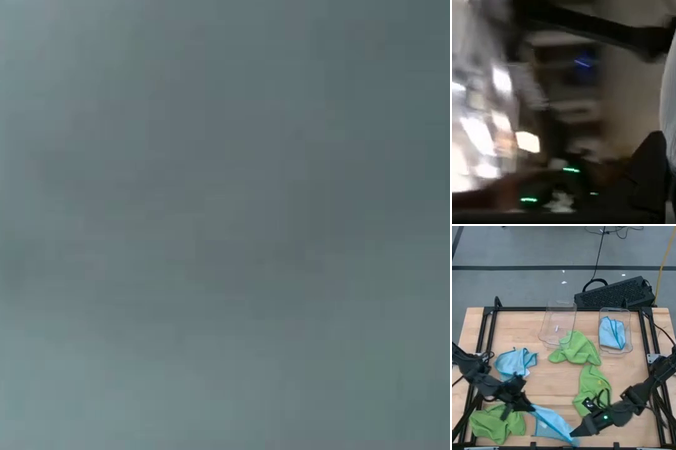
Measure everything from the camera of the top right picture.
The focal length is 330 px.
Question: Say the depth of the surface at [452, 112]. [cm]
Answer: 407 cm

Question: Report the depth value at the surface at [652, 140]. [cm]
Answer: 9 cm

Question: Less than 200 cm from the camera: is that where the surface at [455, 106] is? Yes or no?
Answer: no

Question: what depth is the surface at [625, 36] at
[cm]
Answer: 64 cm

